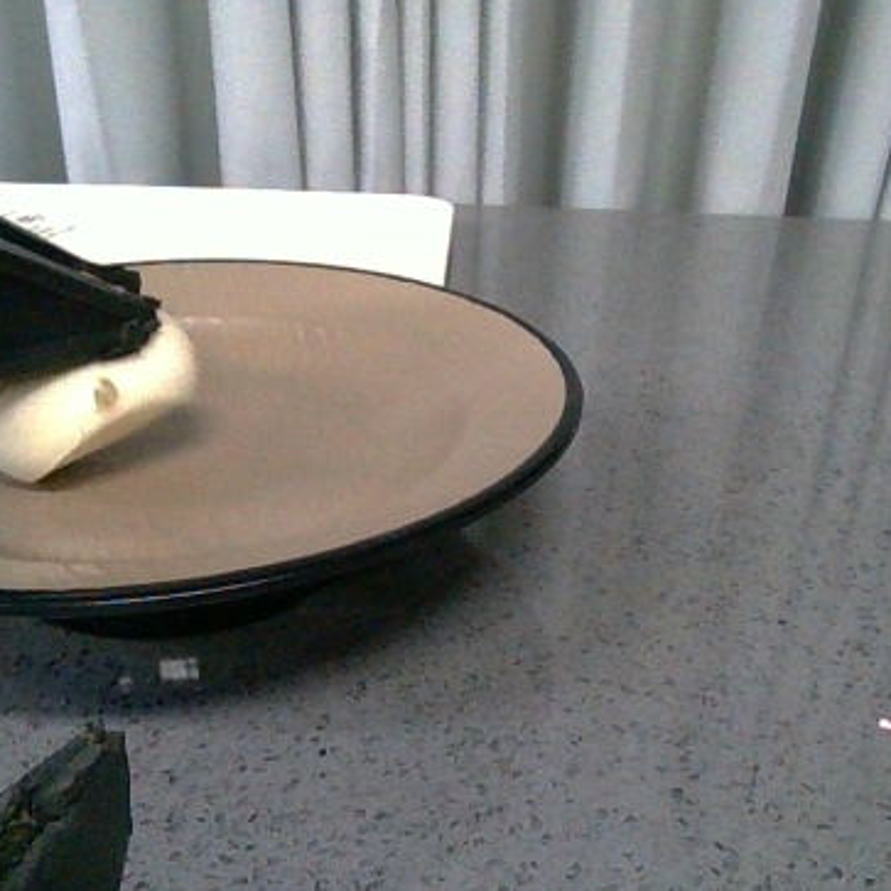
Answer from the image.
If the cream-white pleated bun were dragged vertically to the bottom of the photo, would the bottom-right quarter contain it?
No.
If the arm reached for the image centre instead of the cream-white pleated bun, which way would it need to shift to reach the cream-white pleated bun, left or right?
Left.
